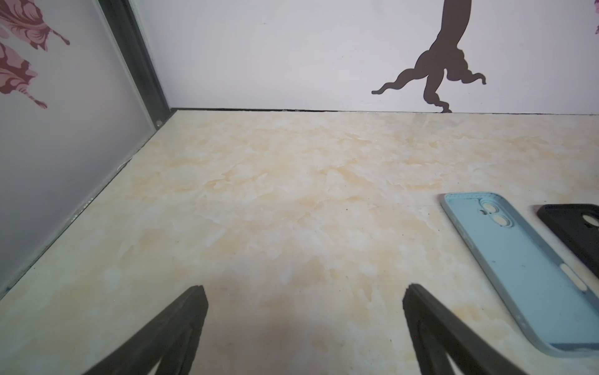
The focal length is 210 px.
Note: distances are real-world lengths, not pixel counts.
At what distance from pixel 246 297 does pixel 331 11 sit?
17.21 inches

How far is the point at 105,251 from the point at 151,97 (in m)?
0.329

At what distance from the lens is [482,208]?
0.826 feet

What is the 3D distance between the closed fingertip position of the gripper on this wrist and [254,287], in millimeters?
103

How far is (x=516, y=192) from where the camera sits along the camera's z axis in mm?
275

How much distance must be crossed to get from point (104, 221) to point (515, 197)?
490 mm

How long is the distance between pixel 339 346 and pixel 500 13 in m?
0.586

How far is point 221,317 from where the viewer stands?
0.164 meters

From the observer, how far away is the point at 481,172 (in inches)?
12.01

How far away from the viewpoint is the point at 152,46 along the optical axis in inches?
15.50

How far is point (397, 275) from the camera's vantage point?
0.192m

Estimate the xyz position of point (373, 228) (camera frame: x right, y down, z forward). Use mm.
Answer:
(77, 51, 229)

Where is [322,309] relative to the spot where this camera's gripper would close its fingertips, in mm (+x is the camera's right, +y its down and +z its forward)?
(17, 48, 76)

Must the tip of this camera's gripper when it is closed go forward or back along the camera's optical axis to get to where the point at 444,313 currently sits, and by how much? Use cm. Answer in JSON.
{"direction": "back", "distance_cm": 2.1}

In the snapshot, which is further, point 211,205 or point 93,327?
point 211,205

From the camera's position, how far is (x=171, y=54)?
0.403m

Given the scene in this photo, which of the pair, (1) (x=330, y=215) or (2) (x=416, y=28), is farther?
(2) (x=416, y=28)

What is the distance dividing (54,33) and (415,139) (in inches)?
21.26

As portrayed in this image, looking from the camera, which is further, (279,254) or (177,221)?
(177,221)

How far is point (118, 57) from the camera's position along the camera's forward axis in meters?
0.368

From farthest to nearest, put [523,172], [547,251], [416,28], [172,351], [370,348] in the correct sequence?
[416,28] → [523,172] → [547,251] → [370,348] → [172,351]

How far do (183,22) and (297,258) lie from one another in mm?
429

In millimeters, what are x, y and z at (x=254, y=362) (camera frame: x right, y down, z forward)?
(-33, 119, 145)

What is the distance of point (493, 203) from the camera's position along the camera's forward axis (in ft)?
0.848

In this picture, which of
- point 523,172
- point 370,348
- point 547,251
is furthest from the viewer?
point 523,172

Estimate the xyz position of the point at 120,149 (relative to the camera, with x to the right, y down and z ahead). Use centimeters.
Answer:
(-32.2, -4.8, 36.9)

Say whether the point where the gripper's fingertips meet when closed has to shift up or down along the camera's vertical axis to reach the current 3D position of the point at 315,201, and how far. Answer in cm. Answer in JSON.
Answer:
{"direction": "up", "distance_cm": 2.5}
